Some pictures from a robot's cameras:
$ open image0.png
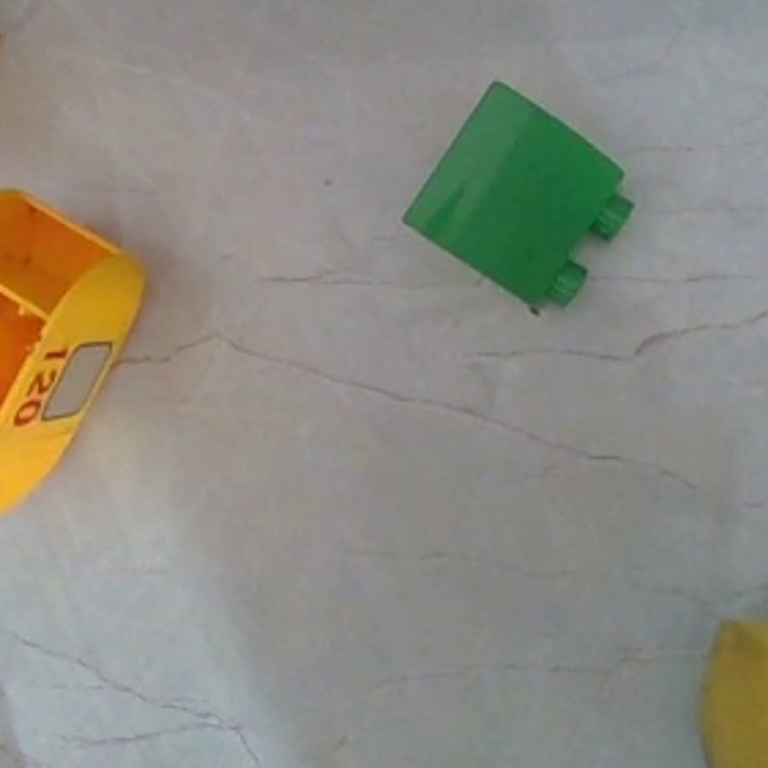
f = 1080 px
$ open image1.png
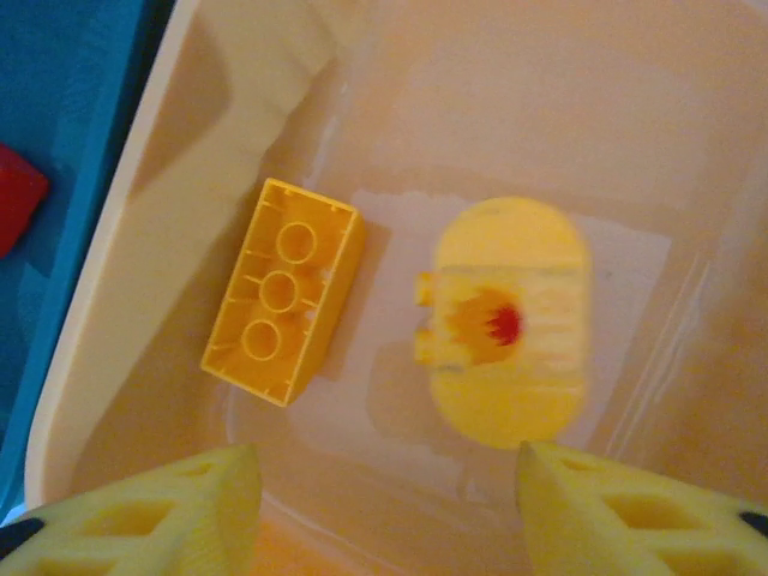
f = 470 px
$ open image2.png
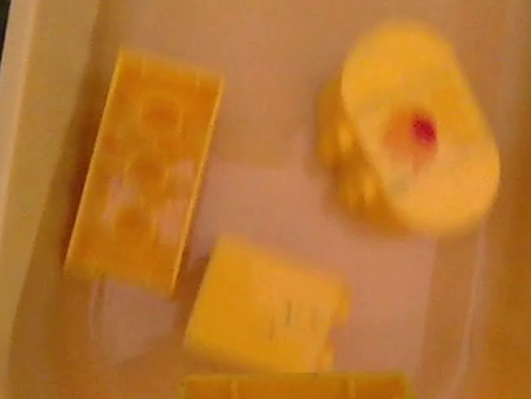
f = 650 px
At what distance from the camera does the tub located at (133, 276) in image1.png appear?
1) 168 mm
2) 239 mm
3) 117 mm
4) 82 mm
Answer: 3)
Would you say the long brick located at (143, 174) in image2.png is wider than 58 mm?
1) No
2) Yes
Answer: 1)
